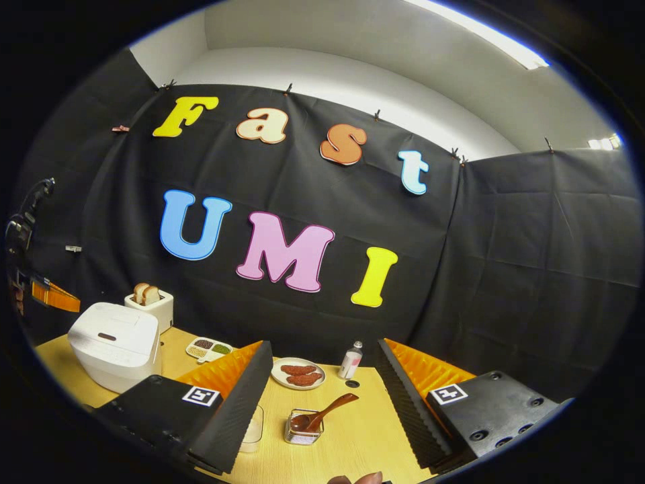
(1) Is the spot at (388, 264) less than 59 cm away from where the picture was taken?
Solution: No
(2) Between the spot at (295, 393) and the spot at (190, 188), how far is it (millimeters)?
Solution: 968 mm
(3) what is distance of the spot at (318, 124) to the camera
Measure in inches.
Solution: 35.2 in
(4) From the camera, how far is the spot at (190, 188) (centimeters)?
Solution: 77.2 cm
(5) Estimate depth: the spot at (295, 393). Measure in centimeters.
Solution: 51.0 cm
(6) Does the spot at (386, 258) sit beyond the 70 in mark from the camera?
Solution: No
